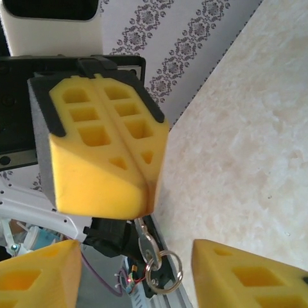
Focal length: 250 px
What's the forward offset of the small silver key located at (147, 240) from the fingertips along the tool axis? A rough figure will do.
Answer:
21 centimetres
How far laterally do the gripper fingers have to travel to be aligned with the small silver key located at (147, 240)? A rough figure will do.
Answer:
2 centimetres to the right
